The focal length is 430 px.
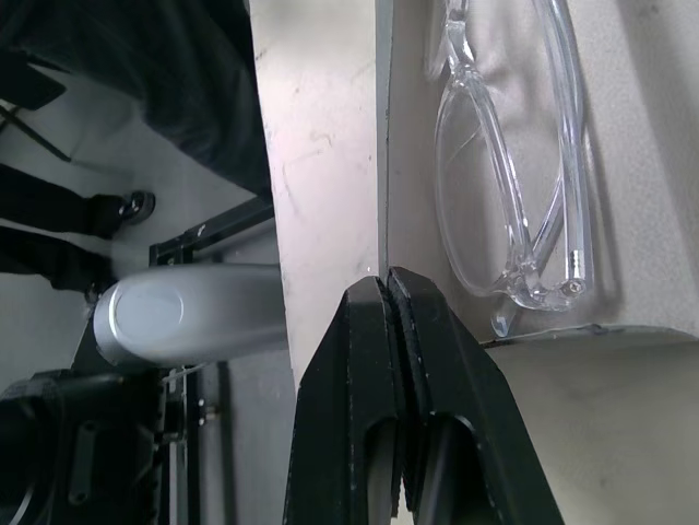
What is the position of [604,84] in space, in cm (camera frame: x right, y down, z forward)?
(7.0, -4.8, 11.5)

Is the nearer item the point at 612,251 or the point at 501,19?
the point at 612,251

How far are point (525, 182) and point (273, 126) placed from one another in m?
0.11

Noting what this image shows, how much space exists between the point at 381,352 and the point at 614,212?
0.253 feet

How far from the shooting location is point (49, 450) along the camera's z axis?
0.781 ft

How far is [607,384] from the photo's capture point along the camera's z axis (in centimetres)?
9.6

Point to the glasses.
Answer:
(502, 164)

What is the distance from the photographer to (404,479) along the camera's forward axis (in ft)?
0.21

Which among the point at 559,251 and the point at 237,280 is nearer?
the point at 559,251

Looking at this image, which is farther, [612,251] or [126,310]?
[126,310]

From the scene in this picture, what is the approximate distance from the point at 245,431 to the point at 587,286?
0.90 m

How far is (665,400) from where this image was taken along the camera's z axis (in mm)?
93

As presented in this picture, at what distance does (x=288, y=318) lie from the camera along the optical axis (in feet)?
0.52

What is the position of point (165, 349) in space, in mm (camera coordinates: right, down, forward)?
(-149, 73, 355)

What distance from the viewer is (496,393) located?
0.06m

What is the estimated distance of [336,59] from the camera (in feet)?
0.58

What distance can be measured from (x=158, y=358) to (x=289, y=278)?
248 millimetres

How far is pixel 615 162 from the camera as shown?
10.9cm
